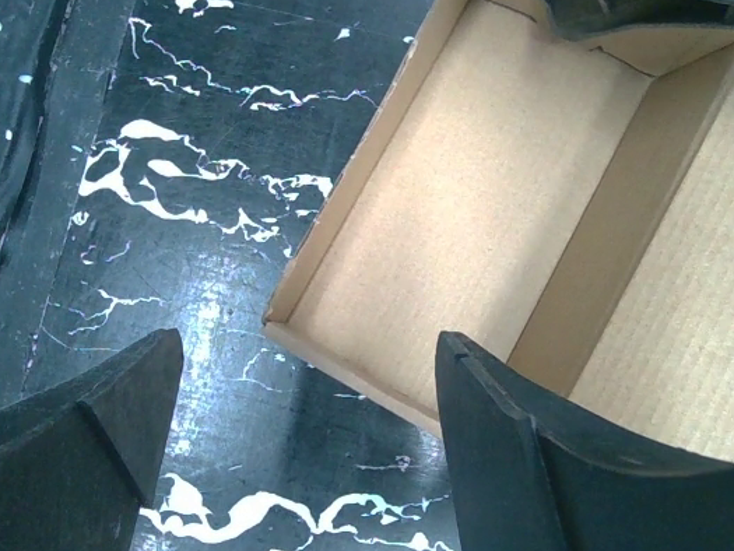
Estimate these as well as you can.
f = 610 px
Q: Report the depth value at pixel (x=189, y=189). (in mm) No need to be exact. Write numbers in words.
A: Two hundred sixty millimetres
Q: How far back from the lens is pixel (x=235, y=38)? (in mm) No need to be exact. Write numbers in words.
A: Two hundred sixty-nine millimetres
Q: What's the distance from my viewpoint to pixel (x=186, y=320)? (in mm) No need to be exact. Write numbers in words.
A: Two hundred fifty-three millimetres
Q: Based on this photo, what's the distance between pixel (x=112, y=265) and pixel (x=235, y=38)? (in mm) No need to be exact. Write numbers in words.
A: One hundred fifteen millimetres
